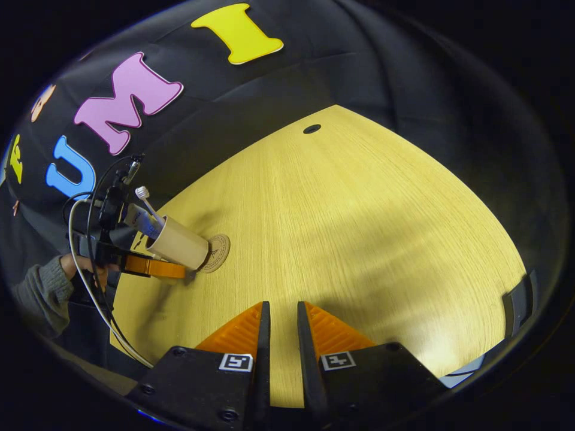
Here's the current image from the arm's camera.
### Which is nearer in depth, the pale wooden desktop seen at <368, 239> or the round brown coaster seen at <217, 252>?
pale wooden desktop

### Is the gap between the camera and the spot at <282, 237> smaller than 20cm?
Nope.

### Is the spot at <393, 318> nearer to the point the photo was taken from than the spot at <373, 150>?
Yep.

### What's the distance to the spot at <269, 254> from the camera position, in centimeters? Just the number.
26.5

### How far away does the spot at <251, 96> sit from the point where this was shot, in centimeters? Just the number.
45.9

### Where along the depth axis is the spot at <138, 148>, counting from the camera, in centimeters? Just the number.
46.9

